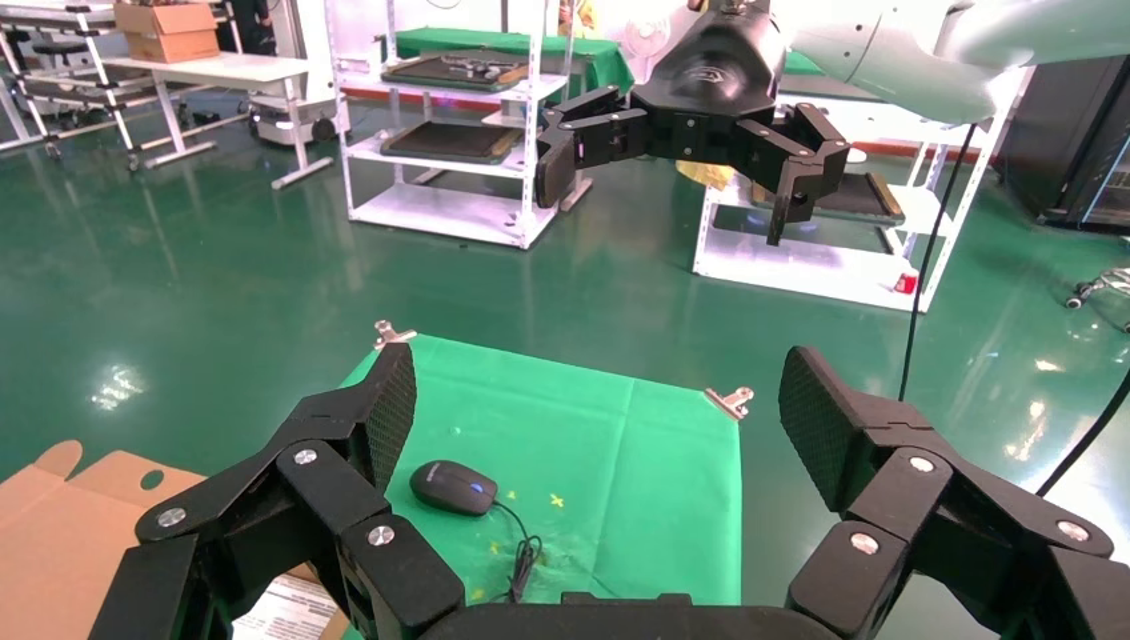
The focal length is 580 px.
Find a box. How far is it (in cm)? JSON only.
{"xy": [171, 32], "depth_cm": 276.8}
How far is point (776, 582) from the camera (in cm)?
127.3
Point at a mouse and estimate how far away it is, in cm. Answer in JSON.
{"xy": [449, 486], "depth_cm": 67.0}
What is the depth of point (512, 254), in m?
2.525
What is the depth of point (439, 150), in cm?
250.3
